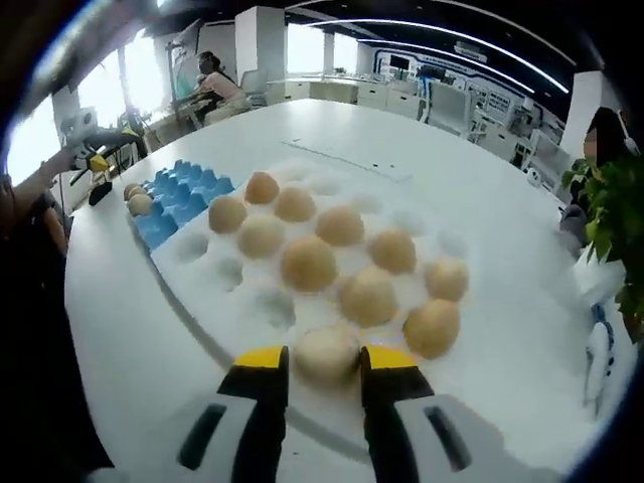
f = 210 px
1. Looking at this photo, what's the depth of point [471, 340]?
Depth: 0.152 meters.
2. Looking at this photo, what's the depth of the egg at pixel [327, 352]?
Depth: 0.106 meters.
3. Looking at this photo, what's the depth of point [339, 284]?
Depth: 0.150 meters.
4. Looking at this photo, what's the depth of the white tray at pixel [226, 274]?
Depth: 0.160 meters.
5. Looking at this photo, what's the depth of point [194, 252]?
Depth: 0.175 meters.
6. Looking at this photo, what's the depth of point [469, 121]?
Depth: 1.163 meters.
